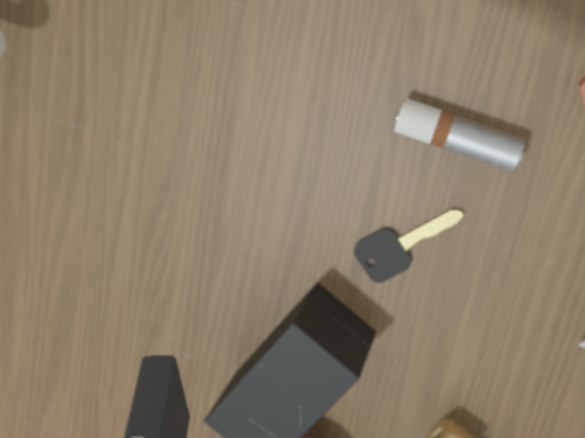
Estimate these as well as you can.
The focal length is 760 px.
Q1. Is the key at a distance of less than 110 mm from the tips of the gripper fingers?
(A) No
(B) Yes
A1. (A) No

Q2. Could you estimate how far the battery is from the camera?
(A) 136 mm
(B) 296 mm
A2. (B) 296 mm

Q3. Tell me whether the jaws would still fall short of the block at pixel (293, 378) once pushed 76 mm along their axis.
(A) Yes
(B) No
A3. (A) Yes

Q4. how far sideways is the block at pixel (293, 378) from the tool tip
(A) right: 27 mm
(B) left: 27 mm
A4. (B) left: 27 mm

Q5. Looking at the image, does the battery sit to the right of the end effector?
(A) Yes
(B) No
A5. (A) Yes

